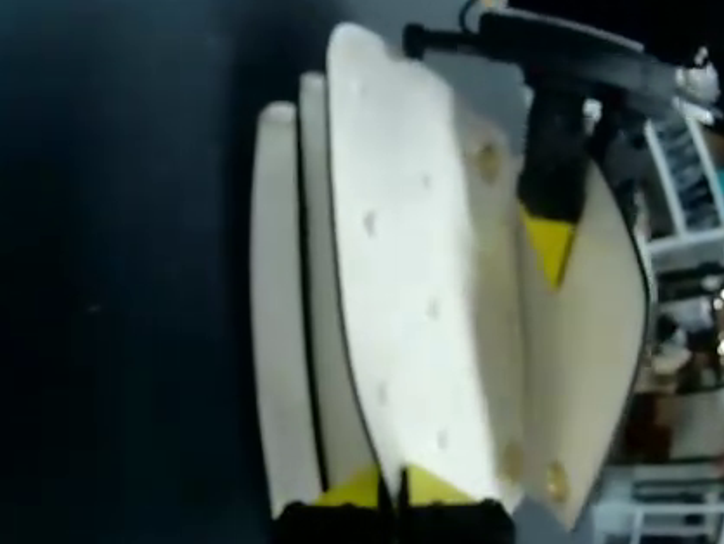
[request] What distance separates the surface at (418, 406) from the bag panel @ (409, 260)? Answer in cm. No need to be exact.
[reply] Somewhere around 5 cm.
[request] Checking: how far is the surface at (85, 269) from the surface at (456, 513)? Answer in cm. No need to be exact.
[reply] Approximately 13 cm.
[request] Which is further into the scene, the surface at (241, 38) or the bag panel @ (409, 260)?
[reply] The surface at (241, 38) is further away.
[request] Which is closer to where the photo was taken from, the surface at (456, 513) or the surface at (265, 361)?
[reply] The surface at (456, 513) is closer to the camera.
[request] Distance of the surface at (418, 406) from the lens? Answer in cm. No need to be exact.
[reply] The depth is 12 cm.
